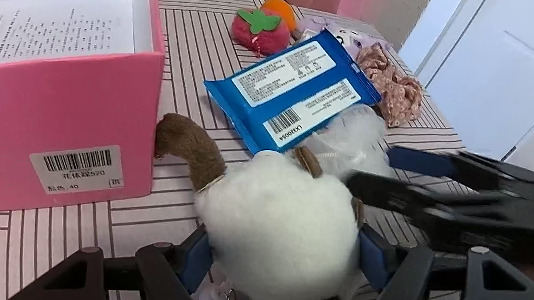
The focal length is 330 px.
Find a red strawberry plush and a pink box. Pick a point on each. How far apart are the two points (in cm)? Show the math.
Red strawberry plush: pixel (261, 31), depth ≈ 32.8 cm
Pink box: pixel (45, 44), depth ≈ 24.6 cm
Offset in the image plane ≈ 20.8 cm
Depth offset = 32.8 - 24.6 = 8.2 cm
Distance = √(offset in the image plane² + depth offset²) = √(20.8² + 8.2²) = 22.4 cm
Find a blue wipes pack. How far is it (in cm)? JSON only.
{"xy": [289, 95], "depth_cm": 26.2}
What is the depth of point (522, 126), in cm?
111.8
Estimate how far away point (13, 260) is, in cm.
13.8
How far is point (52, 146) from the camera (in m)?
0.13
